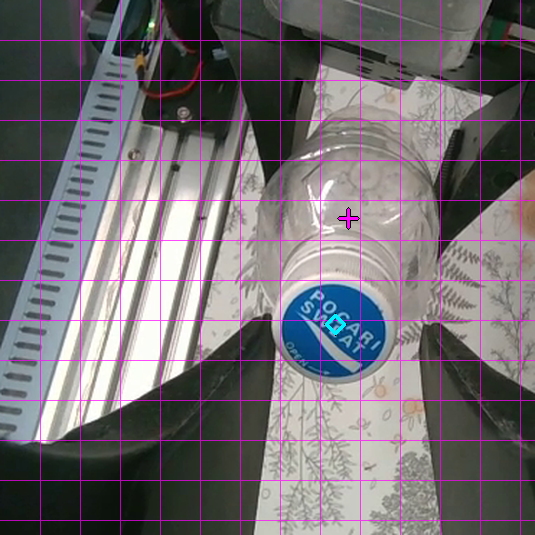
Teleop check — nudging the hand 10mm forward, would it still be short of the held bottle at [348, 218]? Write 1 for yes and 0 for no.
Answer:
1
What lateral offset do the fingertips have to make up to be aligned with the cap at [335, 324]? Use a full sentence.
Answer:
Relative to the jaws, the side-to-side position of the cap at [335, 324] is 2mm left.
